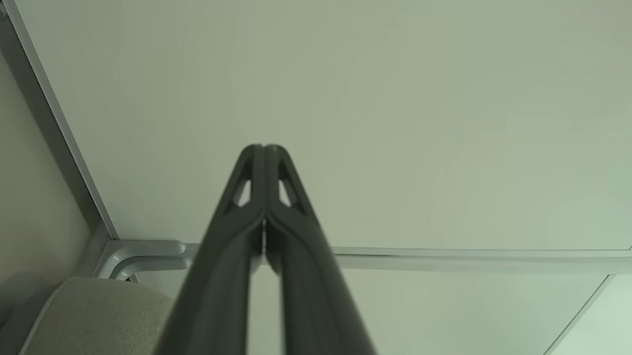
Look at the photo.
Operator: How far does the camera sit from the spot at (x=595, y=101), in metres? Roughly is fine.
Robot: 0.66 metres
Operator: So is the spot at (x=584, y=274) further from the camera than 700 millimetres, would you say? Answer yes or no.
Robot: Yes
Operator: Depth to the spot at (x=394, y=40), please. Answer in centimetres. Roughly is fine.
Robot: 57 centimetres
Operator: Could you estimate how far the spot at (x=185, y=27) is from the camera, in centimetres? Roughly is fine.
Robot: 54 centimetres
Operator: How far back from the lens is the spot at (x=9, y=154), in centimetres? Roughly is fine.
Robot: 60 centimetres
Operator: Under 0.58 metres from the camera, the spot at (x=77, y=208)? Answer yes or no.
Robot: No
